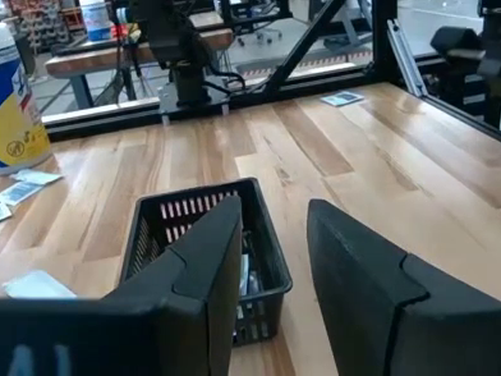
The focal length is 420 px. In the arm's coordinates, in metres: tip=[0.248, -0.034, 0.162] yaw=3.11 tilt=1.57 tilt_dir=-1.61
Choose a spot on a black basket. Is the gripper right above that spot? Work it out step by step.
Black basket: pixel (169, 211)
Spot straight below the gripper: below the image
Offset right in the image ≈ -0.099 m
Offset up in the image ≈ 0.246 m
Image right, in the arm's axes = (cos(yaw), sin(yaw)) = (cos(3.11), sin(3.11)) = (-1.000, 0.032)
Image up, in the arm's axes = (-sin(yaw), cos(yaw)) = (-0.032, -1.000)
Move = offset right · image right + offset up · image up = -0.099 · (-1.000, 0.032) + 0.246 · (-0.032, -1.000) = (0.091, -0.249) m
New position = tip + move = (0.248, -0.034) + (0.091, -0.249) = (0.339, -0.283) m
Distance to move = √(0.091² + (-0.249)²) = 0.265 m
Lined up (within 0.02 m)? 0.265 ≥ 0.02, so no
